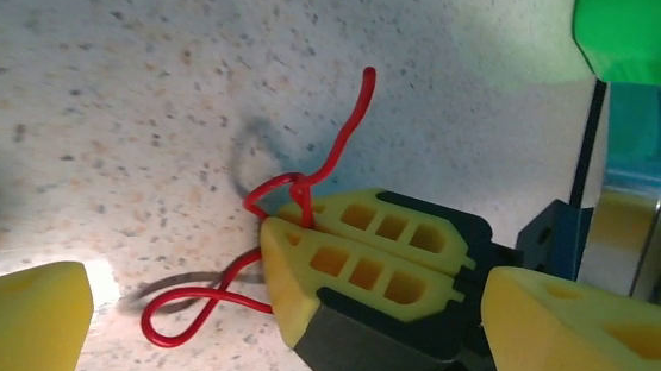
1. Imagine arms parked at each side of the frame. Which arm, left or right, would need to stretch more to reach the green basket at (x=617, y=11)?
left
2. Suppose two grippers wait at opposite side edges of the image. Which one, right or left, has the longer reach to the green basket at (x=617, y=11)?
left
